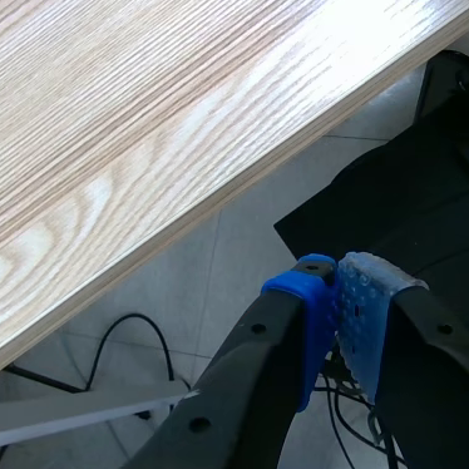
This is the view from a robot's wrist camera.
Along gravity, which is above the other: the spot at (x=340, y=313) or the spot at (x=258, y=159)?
The spot at (x=340, y=313)

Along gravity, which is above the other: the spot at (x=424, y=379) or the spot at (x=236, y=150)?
The spot at (x=424, y=379)

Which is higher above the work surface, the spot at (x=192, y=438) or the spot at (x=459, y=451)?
The spot at (x=192, y=438)

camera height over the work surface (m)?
0.169 m

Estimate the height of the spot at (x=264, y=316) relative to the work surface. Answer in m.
0.078 m

